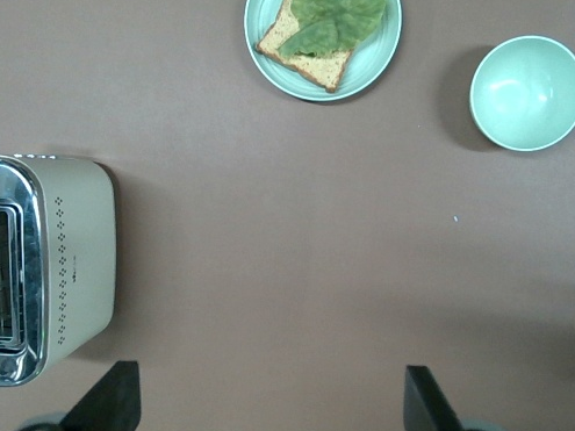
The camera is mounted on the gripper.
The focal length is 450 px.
Question: Along the viewing direction, how far away is the toaster located at (29, 274)? Answer in inches. Reply in plain English.
Answer: Close to 18.6 inches.

Question: What's the range from the camera to the spot at pixel (461, 374)? Answer in inches. Reply in plain English.
Answer: It's 24.3 inches away.

Question: Would you say the spot at pixel (78, 388) sits under 70 inches away from the camera?
Answer: Yes.

Question: Guess how far the spot at pixel (401, 303) is from the lens. Answer in inches. Reply in plain English.
Answer: It's about 24.3 inches away.

Question: What distance separates the spot at pixel (356, 123) from the camera? Answer in inches. Reply in plain English.
Answer: Its depth is about 23.6 inches.

Question: What's the depth of the spot at pixel (108, 36) in this frame? Answer in inches. Reply in plain English.
Answer: I'd estimate 24.3 inches.

Question: How far apart, point to point, are the toaster located at (29, 274) and the spot at pixel (78, 388)? Answer in inches. Reply in plain English.
Answer: ~11.3 inches

Question: Checking: how far is the spot at pixel (347, 51) from the spot at pixel (108, 36)? Answer in inches. Reply in plain English.
Answer: Straight line: 12.8 inches.

